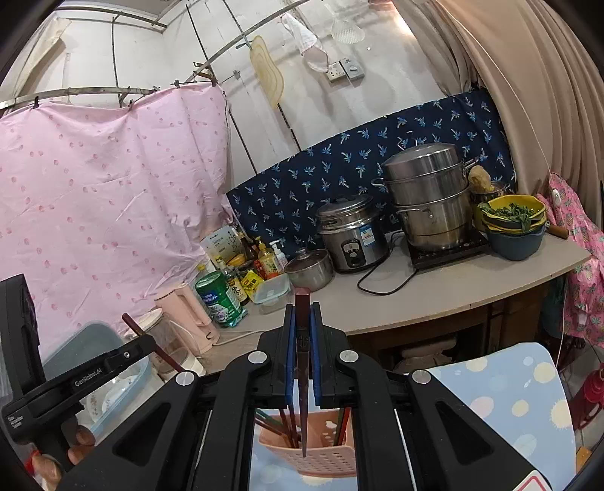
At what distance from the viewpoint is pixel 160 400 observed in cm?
5.1

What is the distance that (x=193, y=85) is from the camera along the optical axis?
89.6 cm

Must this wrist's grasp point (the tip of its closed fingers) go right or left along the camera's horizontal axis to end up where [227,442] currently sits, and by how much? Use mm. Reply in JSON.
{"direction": "left", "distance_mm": 20}

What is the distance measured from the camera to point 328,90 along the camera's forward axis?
949 millimetres

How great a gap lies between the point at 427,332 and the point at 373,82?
1.10 metres

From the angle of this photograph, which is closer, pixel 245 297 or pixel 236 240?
pixel 245 297

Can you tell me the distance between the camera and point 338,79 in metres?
0.91

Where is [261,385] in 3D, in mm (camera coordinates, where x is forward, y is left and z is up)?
(68, 14, -44)

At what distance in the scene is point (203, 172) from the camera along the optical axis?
1.02 m

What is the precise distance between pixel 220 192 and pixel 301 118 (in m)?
0.58

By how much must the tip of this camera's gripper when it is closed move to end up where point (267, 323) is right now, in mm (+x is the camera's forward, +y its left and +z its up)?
(667, 128, -209)

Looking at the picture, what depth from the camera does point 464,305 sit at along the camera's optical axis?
1.542 feet

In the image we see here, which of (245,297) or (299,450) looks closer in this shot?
(299,450)

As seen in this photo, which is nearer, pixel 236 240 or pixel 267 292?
pixel 267 292

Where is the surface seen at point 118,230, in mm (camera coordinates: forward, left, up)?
(622, 640, 82)

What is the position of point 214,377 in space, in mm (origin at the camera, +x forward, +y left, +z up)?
(71, 32, -44)

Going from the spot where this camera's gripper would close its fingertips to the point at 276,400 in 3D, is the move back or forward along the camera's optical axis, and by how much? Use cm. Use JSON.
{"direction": "back", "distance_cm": 6.5}

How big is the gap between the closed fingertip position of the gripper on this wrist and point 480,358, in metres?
0.46

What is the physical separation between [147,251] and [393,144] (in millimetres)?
1076

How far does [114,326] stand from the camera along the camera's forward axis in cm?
53.3

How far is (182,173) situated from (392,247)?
1.00 m

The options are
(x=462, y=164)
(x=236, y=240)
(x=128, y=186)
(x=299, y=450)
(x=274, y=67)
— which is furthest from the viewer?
(x=236, y=240)

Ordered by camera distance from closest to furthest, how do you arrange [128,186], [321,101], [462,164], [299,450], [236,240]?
1. [299,450]
2. [462,164]
3. [128,186]
4. [321,101]
5. [236,240]

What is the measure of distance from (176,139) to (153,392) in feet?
3.37

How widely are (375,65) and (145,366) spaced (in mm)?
1420

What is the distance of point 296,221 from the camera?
47.28 inches

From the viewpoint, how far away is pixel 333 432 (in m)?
0.29
